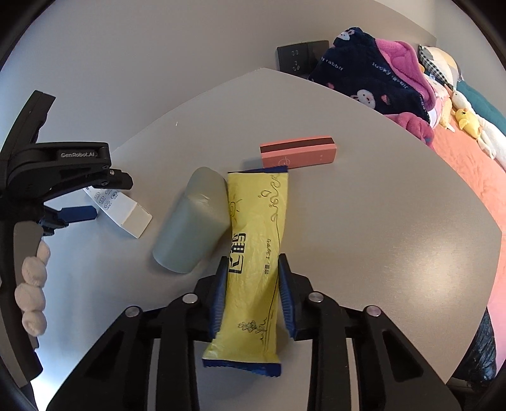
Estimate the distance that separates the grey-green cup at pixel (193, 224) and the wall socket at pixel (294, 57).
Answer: 42.3 cm
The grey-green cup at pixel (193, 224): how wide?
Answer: 3.5 cm
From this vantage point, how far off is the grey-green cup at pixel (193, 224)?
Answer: 10.6 cm
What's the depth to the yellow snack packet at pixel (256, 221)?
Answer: 12.1 cm
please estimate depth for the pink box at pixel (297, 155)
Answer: 15.1 cm
